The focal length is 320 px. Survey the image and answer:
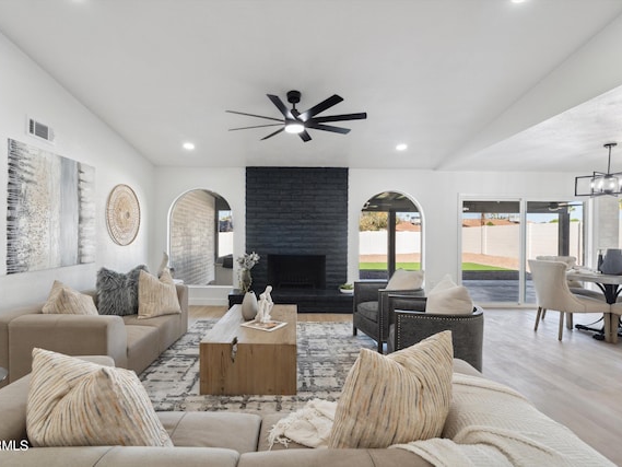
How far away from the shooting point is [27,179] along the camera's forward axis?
9.04 ft

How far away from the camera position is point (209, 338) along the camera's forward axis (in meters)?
2.54

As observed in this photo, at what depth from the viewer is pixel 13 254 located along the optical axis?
2626 millimetres

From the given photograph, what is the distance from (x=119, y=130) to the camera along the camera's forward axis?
429 centimetres

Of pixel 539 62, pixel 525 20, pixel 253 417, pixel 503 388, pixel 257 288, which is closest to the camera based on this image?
pixel 503 388

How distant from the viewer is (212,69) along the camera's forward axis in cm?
316

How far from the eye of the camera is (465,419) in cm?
99

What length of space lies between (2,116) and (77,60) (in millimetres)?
857

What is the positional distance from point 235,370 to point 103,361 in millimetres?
1218

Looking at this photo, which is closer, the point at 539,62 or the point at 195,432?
the point at 195,432

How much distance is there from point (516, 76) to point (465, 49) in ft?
2.57

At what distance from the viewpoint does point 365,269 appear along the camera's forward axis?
6.68 m

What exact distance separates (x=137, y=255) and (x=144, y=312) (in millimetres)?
2051

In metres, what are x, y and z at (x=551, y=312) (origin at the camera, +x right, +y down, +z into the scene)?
(3.99, 1.31, 5.46)

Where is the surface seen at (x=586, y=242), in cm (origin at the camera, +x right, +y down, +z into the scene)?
(494, 16, 593)

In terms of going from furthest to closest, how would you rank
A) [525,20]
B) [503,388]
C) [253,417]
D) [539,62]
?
1. [539,62]
2. [525,20]
3. [253,417]
4. [503,388]

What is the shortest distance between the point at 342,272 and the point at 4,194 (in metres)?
4.62

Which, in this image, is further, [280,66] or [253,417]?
[280,66]

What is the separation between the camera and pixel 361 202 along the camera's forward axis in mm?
5874

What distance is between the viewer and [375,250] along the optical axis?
6.53 metres

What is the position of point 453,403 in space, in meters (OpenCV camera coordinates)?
(0.48, 0.57, 1.09)

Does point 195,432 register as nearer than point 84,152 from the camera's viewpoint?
Yes

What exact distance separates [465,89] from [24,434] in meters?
4.23
